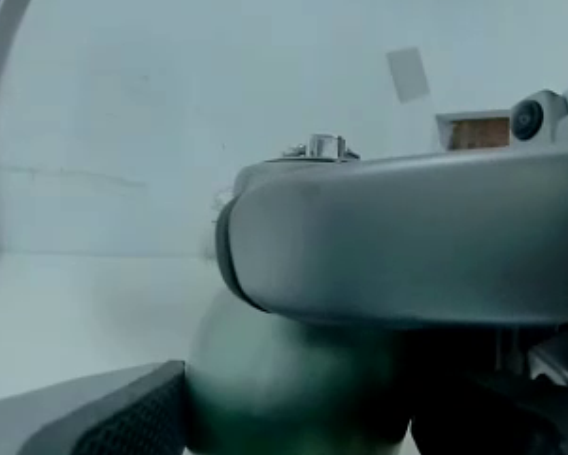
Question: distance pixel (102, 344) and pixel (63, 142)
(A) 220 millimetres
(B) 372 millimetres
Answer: B

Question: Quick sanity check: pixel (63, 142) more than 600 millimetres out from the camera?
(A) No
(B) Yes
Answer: A

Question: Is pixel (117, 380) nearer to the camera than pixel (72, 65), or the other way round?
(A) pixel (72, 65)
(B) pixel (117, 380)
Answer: B

